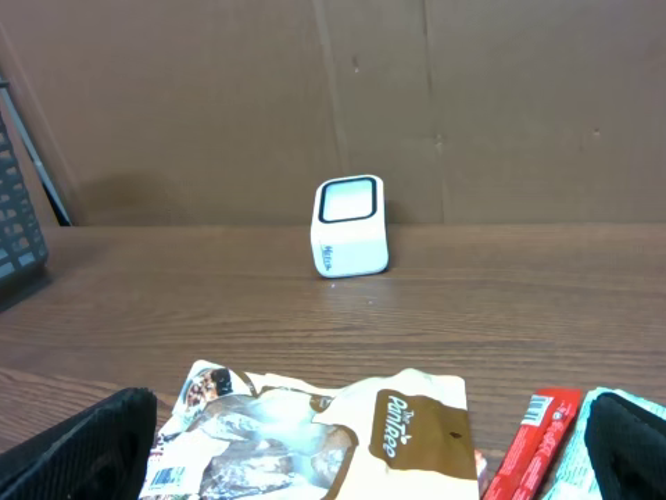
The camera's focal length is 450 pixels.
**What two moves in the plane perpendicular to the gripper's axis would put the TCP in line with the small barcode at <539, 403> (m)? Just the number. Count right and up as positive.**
0.115, -0.159

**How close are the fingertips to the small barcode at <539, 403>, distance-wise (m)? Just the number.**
0.260

